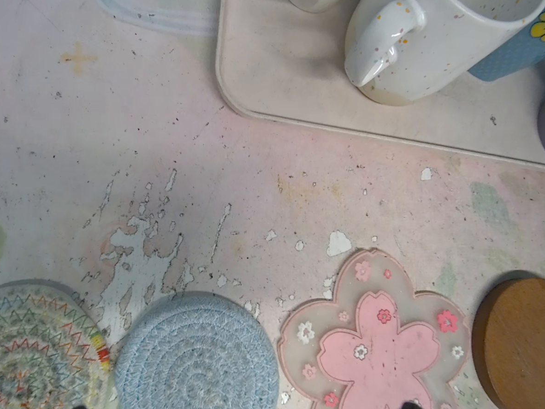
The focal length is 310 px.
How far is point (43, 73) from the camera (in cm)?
22.0
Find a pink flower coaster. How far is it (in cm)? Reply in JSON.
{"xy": [375, 348], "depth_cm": 23.6}
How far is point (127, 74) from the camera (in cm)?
23.0
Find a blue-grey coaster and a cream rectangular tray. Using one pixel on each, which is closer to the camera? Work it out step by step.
Blue-grey coaster: at (196, 371), depth ≈ 20.7 cm
Cream rectangular tray: at (282, 79), depth ≈ 24.8 cm
Depths: 20.7 < 24.8
Closer to the camera: blue-grey coaster
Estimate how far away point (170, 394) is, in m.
0.20
